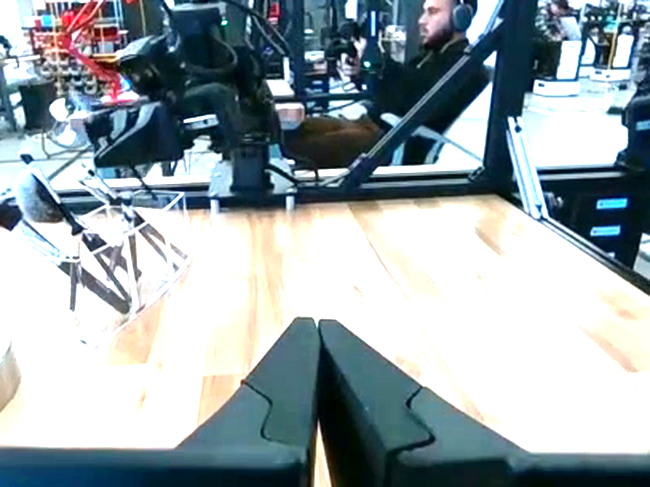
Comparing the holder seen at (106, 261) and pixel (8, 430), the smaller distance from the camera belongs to pixel (8, 430).
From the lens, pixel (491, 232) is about 64.3 cm away.
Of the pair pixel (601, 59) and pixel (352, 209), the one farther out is pixel (601, 59).
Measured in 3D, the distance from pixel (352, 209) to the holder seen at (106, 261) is 36.6 cm.
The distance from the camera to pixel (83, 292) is 42.8 cm.
